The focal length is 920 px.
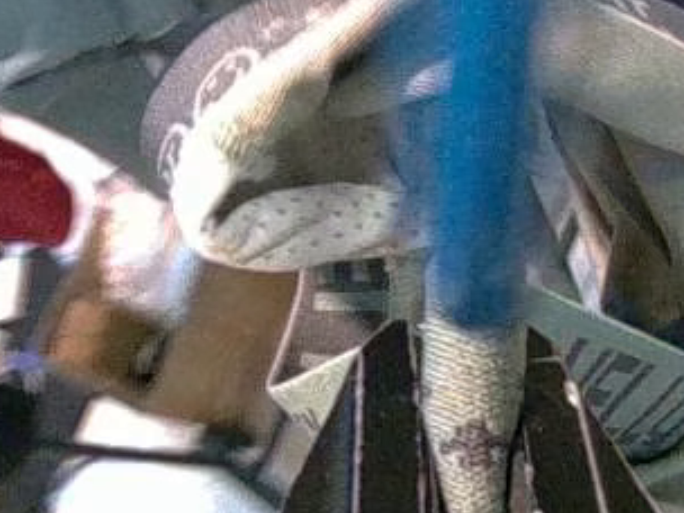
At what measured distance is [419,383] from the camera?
82mm

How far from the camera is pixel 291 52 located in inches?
3.72

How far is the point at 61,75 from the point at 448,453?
31.2 centimetres

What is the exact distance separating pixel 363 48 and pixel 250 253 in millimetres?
29

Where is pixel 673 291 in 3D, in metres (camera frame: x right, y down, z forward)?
(0.050, 0.005, 0.136)

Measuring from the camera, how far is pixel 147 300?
111.2 cm

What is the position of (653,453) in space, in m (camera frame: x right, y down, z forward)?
(0.049, 0.031, 0.141)

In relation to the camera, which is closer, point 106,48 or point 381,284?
point 381,284

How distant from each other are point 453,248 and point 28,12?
0.298 m

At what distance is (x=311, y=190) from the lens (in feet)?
0.346

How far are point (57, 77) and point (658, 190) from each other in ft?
0.930

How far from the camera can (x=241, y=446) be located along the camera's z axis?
3.576 feet

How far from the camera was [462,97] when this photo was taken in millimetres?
72

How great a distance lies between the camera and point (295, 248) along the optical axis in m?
0.111

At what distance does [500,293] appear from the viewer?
3.06 inches

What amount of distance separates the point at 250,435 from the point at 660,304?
98.2 cm

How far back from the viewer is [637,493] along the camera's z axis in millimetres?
74

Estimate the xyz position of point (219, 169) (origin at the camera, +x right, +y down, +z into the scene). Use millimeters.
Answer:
(-13, -9, 97)

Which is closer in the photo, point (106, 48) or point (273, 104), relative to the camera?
point (273, 104)

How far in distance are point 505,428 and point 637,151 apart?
5.3 cm
